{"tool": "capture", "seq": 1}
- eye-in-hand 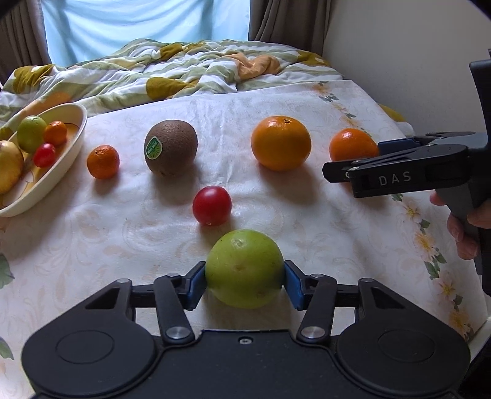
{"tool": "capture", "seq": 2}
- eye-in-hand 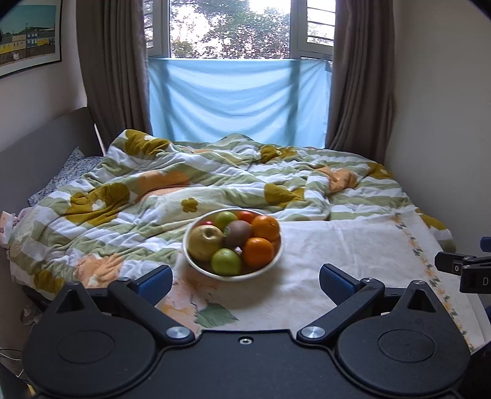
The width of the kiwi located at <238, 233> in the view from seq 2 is 2 inches.
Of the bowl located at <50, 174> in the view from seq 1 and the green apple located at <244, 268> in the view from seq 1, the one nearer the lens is the green apple.
